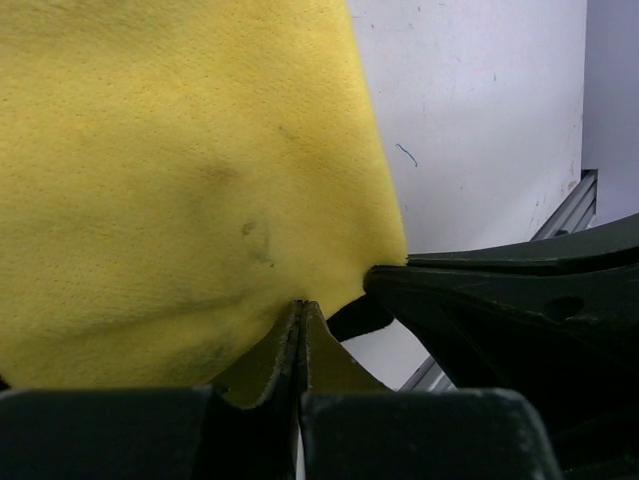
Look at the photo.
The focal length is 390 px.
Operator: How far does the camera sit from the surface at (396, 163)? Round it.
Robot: 21 cm
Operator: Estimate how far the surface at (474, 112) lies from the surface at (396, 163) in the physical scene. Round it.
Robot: 10 cm
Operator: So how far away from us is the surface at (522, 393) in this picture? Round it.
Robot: 12 cm
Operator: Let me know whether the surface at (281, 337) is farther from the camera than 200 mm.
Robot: No
